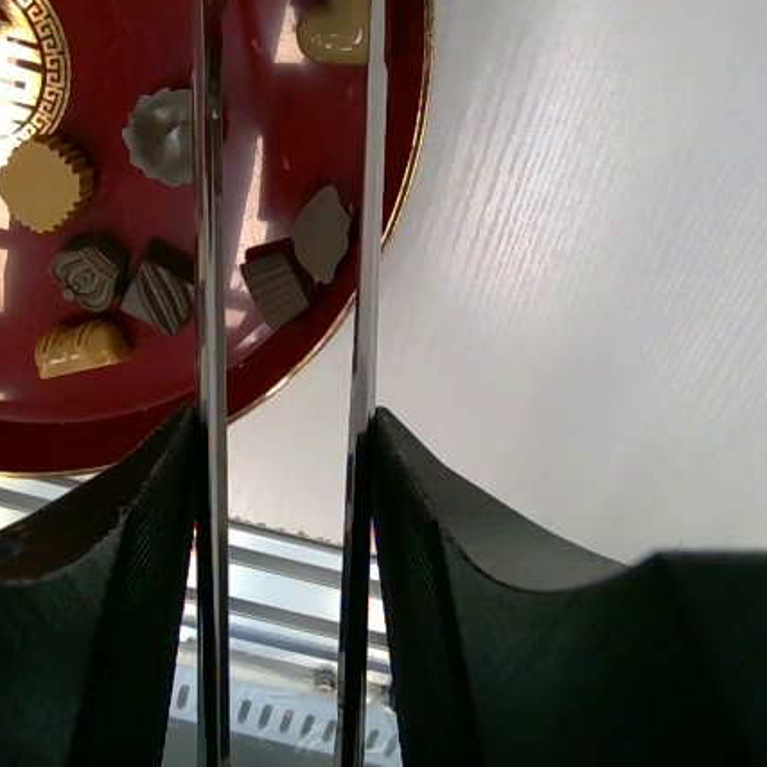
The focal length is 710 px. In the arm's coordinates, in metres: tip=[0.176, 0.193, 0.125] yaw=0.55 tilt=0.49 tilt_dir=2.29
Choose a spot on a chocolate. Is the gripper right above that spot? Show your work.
Chocolate: at (277, 284)
Going straight down, the gripper lands at: (315, 277)
Gap right in the image ≈ -0.012 m
Gap up in the image ≈ -0.003 m
Image right, in the arm's axes = (cos(yaw), sin(yaw)) = (cos(0.55), sin(0.55)) = (0.853, 0.523)
Image up, in the arm's axes = (-sin(yaw), cos(yaw)) = (-0.523, 0.853)
Move = gap right × image right + gap up × image up = -0.012 × (0.853, 0.523) + (-0.003) × (-0.523, 0.853) = (-0.009, -0.009) m
Target = tip + move = (0.176, 0.193) + (-0.009, -0.009) = (0.167, 0.184) m
Distance to move = √((-0.009)² + (-0.009)²) = 0.013 m
Lined up (within 0.02 m)? 0.013 < 0.02, so yes
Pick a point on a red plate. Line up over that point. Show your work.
Red plate: at (261, 119)
Going straight down, the gripper lands at: (315, 277)
Gap right in the image ≈ -0.019 m
Gap up in the image ≈ 0.051 m
Image right, in the arm's axes = (cos(yaw), sin(yaw)) = (cos(0.55), sin(0.55)) = (0.853, 0.523)
Image up, in the arm's axes = (-sin(yaw), cos(yaw)) = (-0.523, 0.853)
Move = gap right × image right + gap up × image up = -0.019 × (0.853, 0.523) + 0.051 × (-0.523, 0.853) = (-0.043, 0.034) m
Target = tip + move = (0.176, 0.193) + (-0.043, 0.034) = (0.133, 0.227) m
Distance to move = √((-0.043)² + 0.034²) = 0.055 m
Lined up already (within 0.02 m)? 0.055 ≥ 0.02, so no
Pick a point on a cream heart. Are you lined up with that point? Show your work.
Cream heart: at (342, 17)
Going straight down, the gripper lands at: (315, 277)
Gap right in the image ≈ 0.007 m
Gap up in the image ≈ 0.082 m
Image right, in the arm's axes = (cos(yaw), sin(yaw)) = (cos(0.55), sin(0.55)) = (0.853, 0.523)
Image up, in the arm's axes = (-sin(yaw), cos(yaw)) = (-0.523, 0.853)
Move = gap right × image right + gap up × image up = 0.007 × (0.853, 0.523) + 0.082 × (-0.523, 0.853) = (-0.037, 0.074) m
Target = tip + move = (0.176, 0.193) + (-0.037, 0.074) = (0.139, 0.267) m
Distance to move = √((-0.037)² + 0.074²) = 0.083 m
Lined up (within 0.02 m)? 0.083 ≥ 0.02, so no
